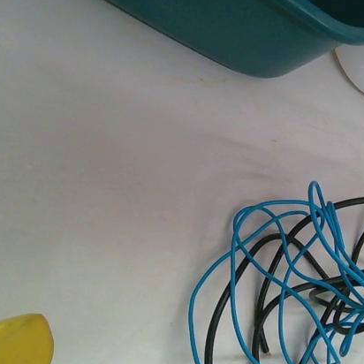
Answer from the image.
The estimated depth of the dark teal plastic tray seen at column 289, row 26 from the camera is 133 mm.
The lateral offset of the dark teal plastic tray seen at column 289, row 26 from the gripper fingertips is 25 mm right.
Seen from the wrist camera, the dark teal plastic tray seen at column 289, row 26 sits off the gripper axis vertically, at 75 mm up.
